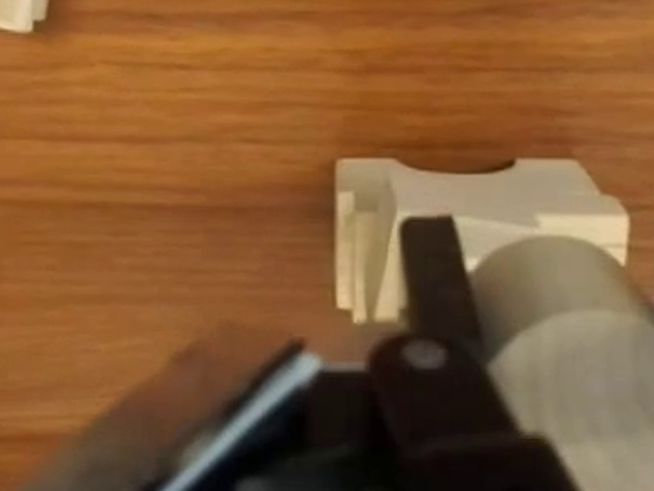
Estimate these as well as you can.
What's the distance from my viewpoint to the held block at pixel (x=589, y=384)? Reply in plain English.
Along the camera's viewing axis, the held block at pixel (x=589, y=384) is 15.3 cm out.

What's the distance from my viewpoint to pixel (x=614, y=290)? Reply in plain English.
Along the camera's viewing axis, pixel (x=614, y=290) is 16.0 cm out.

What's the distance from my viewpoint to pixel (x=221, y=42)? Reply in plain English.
Along the camera's viewing axis, pixel (x=221, y=42) is 30.9 cm out.

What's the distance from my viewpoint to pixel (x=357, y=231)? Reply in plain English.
Along the camera's viewing axis, pixel (x=357, y=231) is 29.1 cm out.

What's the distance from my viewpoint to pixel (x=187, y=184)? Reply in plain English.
Along the camera's viewing axis, pixel (x=187, y=184) is 32.3 cm out.

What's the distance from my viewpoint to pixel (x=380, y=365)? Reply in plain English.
Along the camera's viewing axis, pixel (x=380, y=365) is 12.4 cm out.

